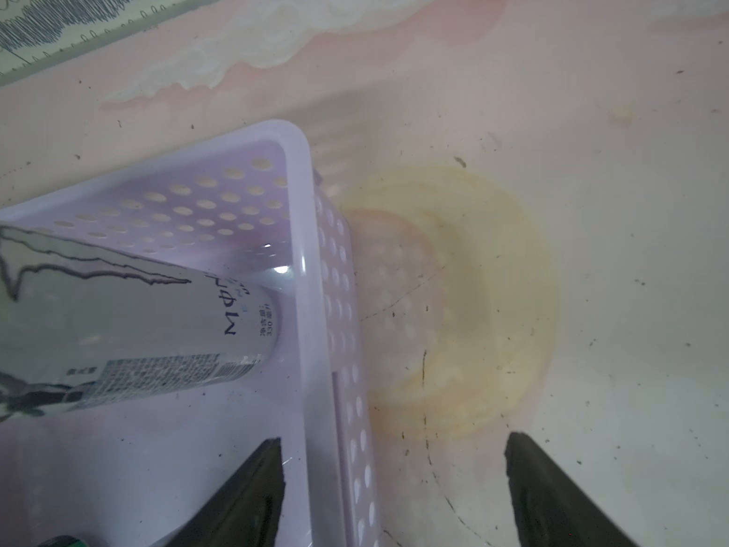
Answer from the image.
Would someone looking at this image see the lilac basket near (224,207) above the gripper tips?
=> Yes.
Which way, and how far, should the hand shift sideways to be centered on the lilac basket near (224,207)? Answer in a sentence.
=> The left/right gap between the gripper fingers and the lilac basket measures 93 millimeters left.
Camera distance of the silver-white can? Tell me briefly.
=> The depth of the silver-white can is 98 millimeters.
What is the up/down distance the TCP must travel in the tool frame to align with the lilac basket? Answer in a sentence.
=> From the hand camera's perspective, the lilac basket is offset from the gripper centerline by 42 millimeters up.
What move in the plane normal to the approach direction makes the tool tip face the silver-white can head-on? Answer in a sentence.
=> You point straight at the silver-white can after moving 98 millimeters left and 31 millimeters up.
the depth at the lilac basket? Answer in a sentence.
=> The z-distance from the camera to the lilac basket is 171 millimeters.
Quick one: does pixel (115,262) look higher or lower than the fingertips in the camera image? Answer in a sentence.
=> Pixel (115,262) is higher in the camera image.
